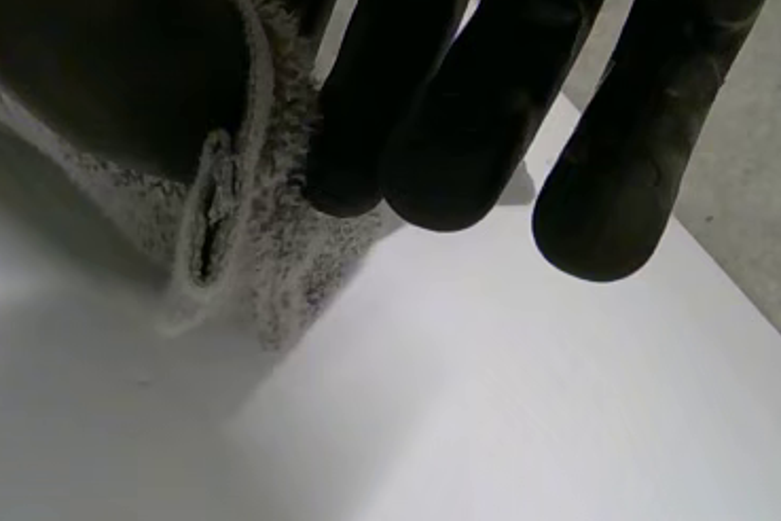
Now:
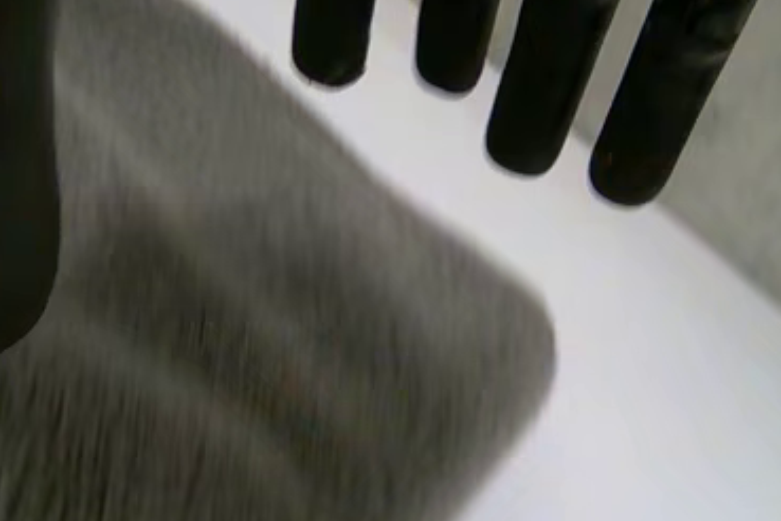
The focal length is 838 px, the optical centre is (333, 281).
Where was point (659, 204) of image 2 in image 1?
hidden
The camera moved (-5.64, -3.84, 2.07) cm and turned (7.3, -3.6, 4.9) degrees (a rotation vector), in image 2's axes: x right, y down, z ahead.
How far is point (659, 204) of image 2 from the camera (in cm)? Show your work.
Match in image 1: hidden, so can't triangulate
Depth by eye ~ 64.8 cm
